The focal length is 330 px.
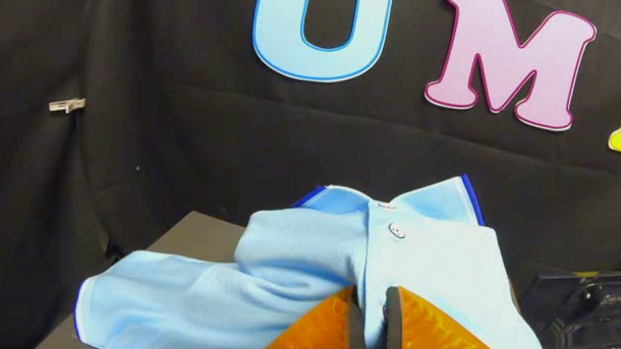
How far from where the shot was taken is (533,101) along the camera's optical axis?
23.12 inches

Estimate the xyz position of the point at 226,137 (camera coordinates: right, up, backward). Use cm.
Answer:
(-20.8, 9.8, -79.6)

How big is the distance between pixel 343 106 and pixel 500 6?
423 mm

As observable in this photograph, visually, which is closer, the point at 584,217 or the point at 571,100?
the point at 571,100

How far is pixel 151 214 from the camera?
0.999 m

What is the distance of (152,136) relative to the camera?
85.1 centimetres

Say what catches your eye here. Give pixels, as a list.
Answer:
- light blue polo shirt [289, 281]

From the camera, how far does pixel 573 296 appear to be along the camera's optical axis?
0.992ft

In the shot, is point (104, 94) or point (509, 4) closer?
point (509, 4)

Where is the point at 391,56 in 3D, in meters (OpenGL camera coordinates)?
(0.159, 0.278, -0.629)

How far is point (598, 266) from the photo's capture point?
0.714 metres

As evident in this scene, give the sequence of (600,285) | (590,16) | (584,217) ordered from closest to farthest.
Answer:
(600,285)
(590,16)
(584,217)

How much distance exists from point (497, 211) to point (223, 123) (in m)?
0.711

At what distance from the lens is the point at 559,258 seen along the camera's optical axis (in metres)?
0.738

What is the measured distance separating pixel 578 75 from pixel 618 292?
545 mm

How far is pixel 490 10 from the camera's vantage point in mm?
530

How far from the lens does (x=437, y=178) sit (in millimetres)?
724

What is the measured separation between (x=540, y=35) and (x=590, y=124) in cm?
27.7
